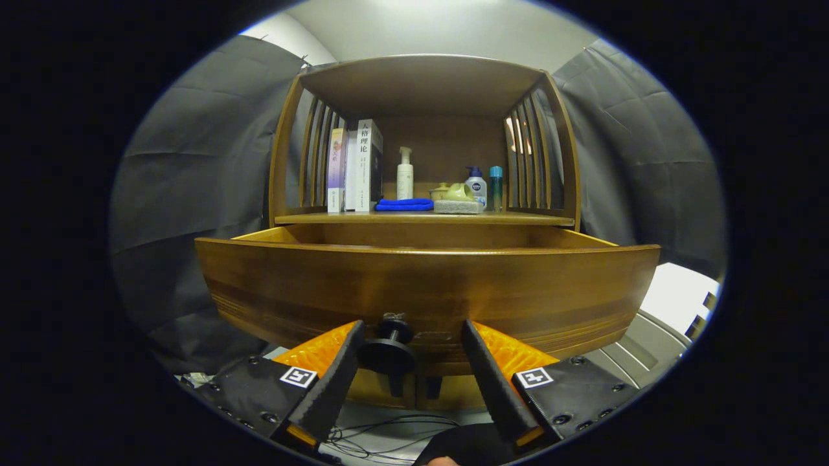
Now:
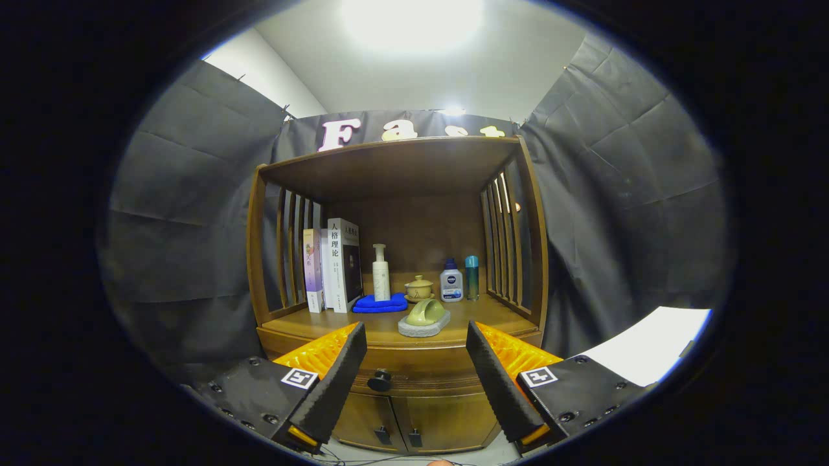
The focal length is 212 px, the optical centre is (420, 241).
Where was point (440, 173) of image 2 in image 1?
[470, 91]
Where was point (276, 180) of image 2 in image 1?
[311, 87]
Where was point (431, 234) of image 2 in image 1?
[454, 151]
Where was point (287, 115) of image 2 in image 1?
[305, 63]
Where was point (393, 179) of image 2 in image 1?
[425, 93]
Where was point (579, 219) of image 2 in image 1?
[591, 170]
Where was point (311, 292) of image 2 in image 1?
[332, 189]
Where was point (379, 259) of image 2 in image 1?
[405, 162]
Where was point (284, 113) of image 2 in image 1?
[302, 62]
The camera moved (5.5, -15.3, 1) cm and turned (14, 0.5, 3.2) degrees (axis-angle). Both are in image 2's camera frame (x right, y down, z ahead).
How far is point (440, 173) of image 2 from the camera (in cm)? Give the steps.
Match in image 1: (470, 91)
Lens distortion: too large to triangulate
Depth by eye ≈ 48.9 cm
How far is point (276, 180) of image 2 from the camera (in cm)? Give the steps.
Match in image 1: (311, 87)
Lens distortion: too large to triangulate
Depth by eye ≈ 39.7 cm
